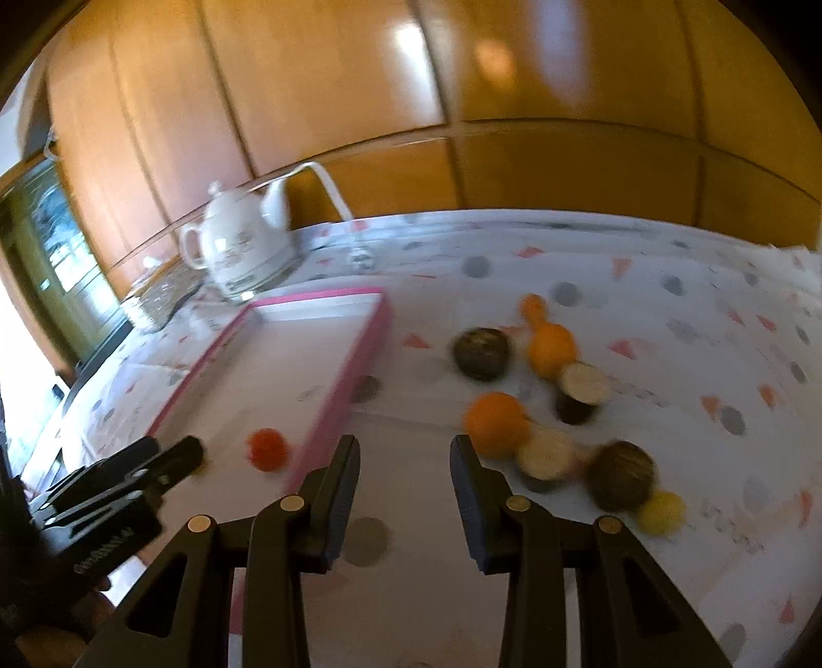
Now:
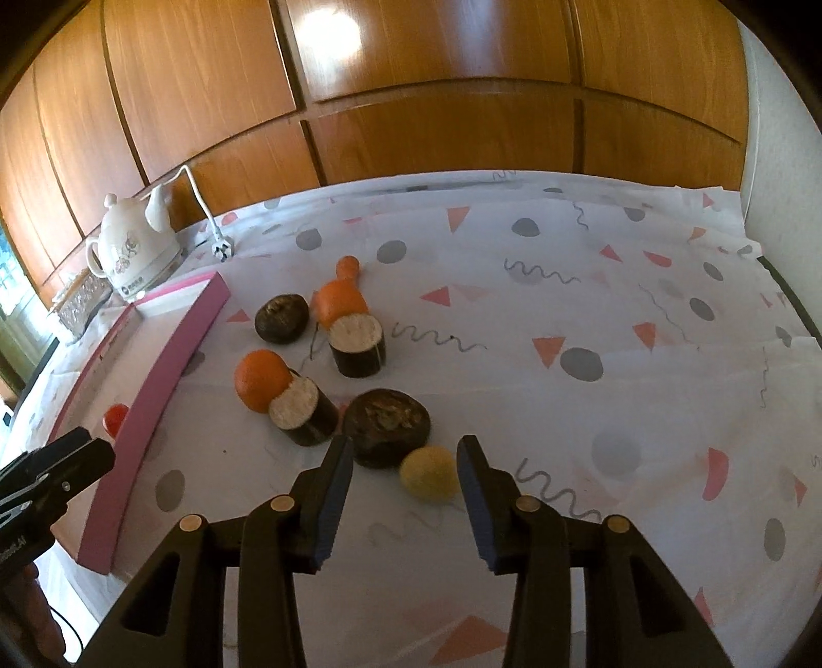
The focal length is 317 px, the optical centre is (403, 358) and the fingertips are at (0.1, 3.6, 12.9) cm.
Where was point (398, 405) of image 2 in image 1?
[639, 457]
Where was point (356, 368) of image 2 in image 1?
[573, 415]
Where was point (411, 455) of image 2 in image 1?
[653, 499]
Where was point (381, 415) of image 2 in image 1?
[629, 466]
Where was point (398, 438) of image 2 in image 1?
[641, 485]
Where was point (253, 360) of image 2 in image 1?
[497, 405]
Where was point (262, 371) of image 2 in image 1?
[506, 416]
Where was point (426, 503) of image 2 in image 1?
[652, 538]
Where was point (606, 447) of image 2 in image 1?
[750, 490]
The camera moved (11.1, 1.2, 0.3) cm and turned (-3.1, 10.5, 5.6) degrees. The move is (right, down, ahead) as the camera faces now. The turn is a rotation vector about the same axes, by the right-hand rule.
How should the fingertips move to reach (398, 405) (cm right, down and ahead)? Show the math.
Same point in image 1: (639, 457)
Lens distortion: too large to triangulate
Estimated depth ≈ 15.6 cm
Right of the camera = (x − centre x) × depth ÷ focal length = (398 − 403) × 15.6 ÷ 317 = -0.2 cm
Down from the camera = (y − centre y) × depth ÷ focal length = (405 − 358) × 15.6 ÷ 317 = 2.3 cm
From the fingertips = (right, down, depth) − fingertips = (-0.2, 2.3, 15.6) − (0.1, 3.6, 12.9) = (-0.3, -1.3, 2.7) cm
Between the fingers? no
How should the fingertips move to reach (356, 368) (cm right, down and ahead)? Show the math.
Same point in image 1: (573, 415)
Lens distortion: too large to triangulate
Estimated depth ≈ 19.4 cm
Right of the camera = (x − centre x) × depth ÷ focal length = (356 − 403) × 19.4 ÷ 317 = -2.9 cm
Down from the camera = (y − centre y) × depth ÷ focal length = (368 − 358) × 19.4 ÷ 317 = 0.6 cm
From the fingertips = (right, down, depth) − fingertips = (-2.9, 0.6, 19.4) − (0.1, 3.6, 12.9) = (-3.0, -3.0, 6.5) cm
Between the fingers? no
